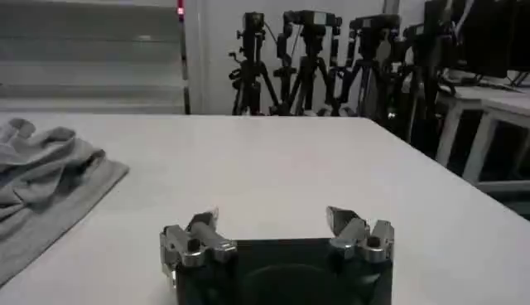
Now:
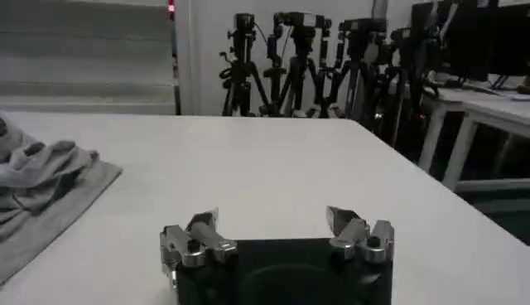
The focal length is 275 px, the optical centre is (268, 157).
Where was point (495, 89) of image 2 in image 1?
[515, 86]
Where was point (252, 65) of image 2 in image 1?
[262, 64]
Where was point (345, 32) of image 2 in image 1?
[357, 30]
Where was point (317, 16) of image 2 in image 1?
[328, 15]
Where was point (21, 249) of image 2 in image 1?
[21, 250]
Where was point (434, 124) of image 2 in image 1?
[450, 123]
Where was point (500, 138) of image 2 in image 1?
[521, 139]
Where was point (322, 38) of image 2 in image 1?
[333, 37]
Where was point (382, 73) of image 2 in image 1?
[395, 71]
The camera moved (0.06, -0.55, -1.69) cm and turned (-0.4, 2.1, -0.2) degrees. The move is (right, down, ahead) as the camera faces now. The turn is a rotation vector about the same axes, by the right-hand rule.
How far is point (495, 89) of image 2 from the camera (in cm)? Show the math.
In image 1: (515, 86)
Lens distortion: small
Corrected for the turn = (515, 86) rotated by (0.4, -2.1, 0.2) degrees = (498, 87)
Shift in x = 498 - 495 = 3 px, too small to triangulate
Estimated depth ≈ 149.6 cm
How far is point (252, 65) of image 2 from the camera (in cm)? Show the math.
In image 1: (262, 64)
Lens distortion: small
Corrected for the turn = (262, 64) rotated by (0.4, -2.1, 0.2) degrees = (252, 62)
Shift in y = 62 - 65 = -3 px, too small to triangulate
Estimated depth ≈ 109.8 cm
